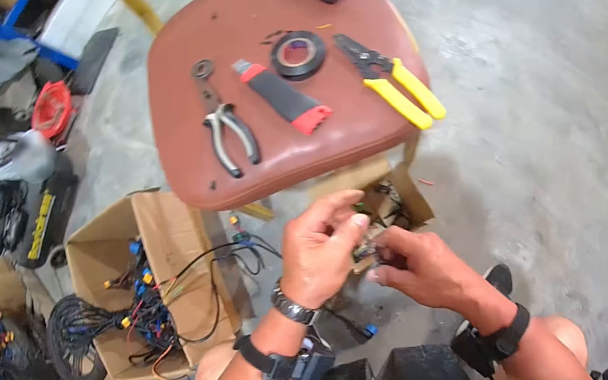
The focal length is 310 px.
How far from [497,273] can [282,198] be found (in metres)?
0.612

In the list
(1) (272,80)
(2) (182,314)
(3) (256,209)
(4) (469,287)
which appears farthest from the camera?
(3) (256,209)

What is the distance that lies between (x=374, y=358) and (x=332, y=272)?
23.93 inches

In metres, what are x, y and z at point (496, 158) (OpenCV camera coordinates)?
(0.509, -0.102, 0.707)

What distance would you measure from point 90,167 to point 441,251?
126.4 cm

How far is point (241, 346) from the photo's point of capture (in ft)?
1.012

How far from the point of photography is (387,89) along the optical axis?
0.336 m

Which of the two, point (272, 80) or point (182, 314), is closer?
point (272, 80)

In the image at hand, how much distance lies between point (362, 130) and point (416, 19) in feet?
2.399

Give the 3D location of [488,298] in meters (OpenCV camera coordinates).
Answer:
(0.202, 0.114, 0.277)

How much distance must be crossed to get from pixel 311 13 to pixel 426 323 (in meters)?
0.755

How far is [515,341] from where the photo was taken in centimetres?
24.5

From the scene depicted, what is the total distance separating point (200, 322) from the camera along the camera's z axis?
60.1 cm

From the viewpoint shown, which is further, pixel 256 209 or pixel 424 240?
pixel 256 209

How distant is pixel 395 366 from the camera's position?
0.684 meters

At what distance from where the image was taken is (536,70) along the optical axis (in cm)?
70.6

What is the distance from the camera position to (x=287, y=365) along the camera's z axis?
29.3 centimetres

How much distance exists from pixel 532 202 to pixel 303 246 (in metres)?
0.739

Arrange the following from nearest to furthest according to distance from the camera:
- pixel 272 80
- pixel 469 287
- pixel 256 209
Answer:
pixel 469 287 < pixel 272 80 < pixel 256 209

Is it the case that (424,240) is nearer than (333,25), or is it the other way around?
(424,240)

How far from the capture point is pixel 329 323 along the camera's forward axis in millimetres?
770

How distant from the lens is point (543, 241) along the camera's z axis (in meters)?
0.663

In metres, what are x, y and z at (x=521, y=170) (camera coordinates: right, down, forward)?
(0.588, -0.076, 0.688)
